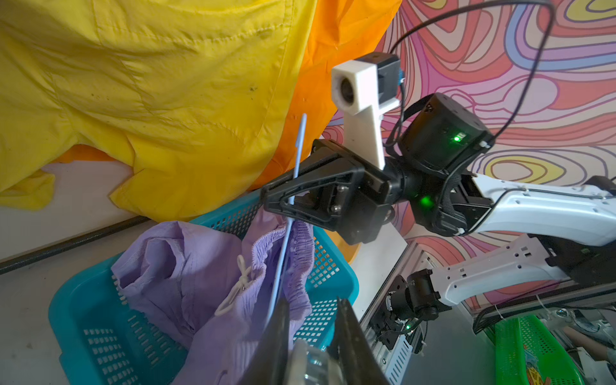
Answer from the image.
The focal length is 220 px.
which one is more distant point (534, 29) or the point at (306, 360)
point (534, 29)
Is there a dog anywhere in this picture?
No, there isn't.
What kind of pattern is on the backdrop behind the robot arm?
It has swirling, wavy shapes in pinks, reds, oranges and other colours.
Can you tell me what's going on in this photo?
A black and white robot arm reaches over a teal basket holding a lilac garment, with bright yellow fabric beside it and a colourful patterned backdrop behind.
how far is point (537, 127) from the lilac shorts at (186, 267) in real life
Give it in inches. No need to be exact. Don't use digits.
thirty-two inches
